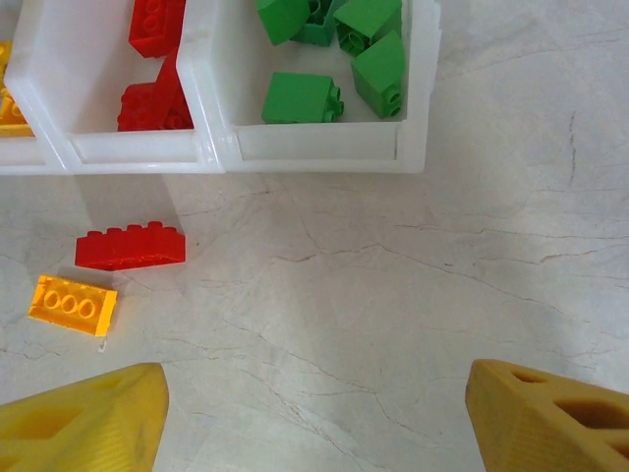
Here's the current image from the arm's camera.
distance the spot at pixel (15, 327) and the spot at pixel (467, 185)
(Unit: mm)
Around 342 mm, point to point.
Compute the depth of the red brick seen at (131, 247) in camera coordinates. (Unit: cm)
Its depth is about 24.4 cm.
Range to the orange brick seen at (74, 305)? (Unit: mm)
Roughly 271 mm.
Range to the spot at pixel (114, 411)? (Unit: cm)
7.1 cm or so.
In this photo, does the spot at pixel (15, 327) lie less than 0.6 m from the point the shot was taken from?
Yes
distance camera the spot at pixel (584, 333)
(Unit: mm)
Close to 201 mm.
